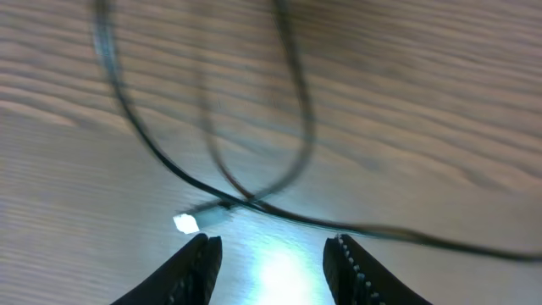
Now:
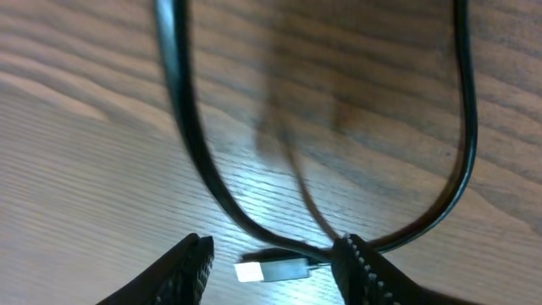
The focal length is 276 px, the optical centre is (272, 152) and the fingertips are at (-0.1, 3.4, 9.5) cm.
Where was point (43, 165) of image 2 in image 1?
[26, 165]
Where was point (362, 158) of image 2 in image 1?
[250, 132]
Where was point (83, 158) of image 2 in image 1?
[58, 155]
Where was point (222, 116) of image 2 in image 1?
[156, 114]
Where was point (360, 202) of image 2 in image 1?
[252, 162]
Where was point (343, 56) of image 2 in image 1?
[232, 70]
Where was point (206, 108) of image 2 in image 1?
[143, 109]
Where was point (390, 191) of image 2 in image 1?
[270, 151]
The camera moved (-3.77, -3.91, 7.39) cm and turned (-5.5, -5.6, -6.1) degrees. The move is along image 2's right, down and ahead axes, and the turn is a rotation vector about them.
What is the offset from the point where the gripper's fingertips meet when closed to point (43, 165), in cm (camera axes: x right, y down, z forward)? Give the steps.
Same point in image 1: (26, 165)
Lens distortion: small
Corrected for the turn = (26, 165) rotated by (5.5, 5.6, 6.1) degrees = (71, 116)
Disparity in y = 116 - 165 = -49 px
Pixels from centre = 116 - 152 = -36 px
Depth = (focal length * move down - pixels from centre * move ahead) / disparity = (276 * (-3.91) - (-36) * 7.39) / (-49) = (-1079.16 - (-266.04)) / (-49) = -813.12 / (-49) = 16.6 cm
Right of the camera: about -14.0 cm
Down from the camera: about 0.8 cm
Offset = (right, down, depth) - fingertips = (-14.0, 0.8, 16.6) - (-0.1, 3.4, 9.5) = (-13.9, -2.6, 7.1) cm
If I closed now, would that point be between the fingertips? no
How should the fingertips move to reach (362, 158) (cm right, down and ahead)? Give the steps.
Same point in image 1: (250, 132)
Lens distortion: small
Corrected for the turn = (250, 132) rotated by (5.5, 5.6, 6.1) degrees = (281, 104)
Disparity in x = 281 - 362 = -81 px
Pixels from centre = 281 - 272 = 9 px
Depth = (focal length * move right - pixels from centre * move ahead) / disparity = (276 * (-3.77) - 9 * 7.39) / (-81) = (-1040.52 - 66.51) / (-81) = -1107.03 / (-81) = 13.7 cm
Right of the camera = (x - centre x) * depth / focal length = (362 - 272) * 13.7 / 276 = 4.5 cm
Down from the camera = (y - centre y) * depth / focal length = (158 - 152) * 13.7 / 276 = 0.3 cm
Offset = (right, down, depth) - fingertips = (4.5, 0.3, 13.7) - (-0.1, 3.4, 9.5) = (4.6, -3.1, 4.2) cm
If I closed now, would that point be between the fingertips? no
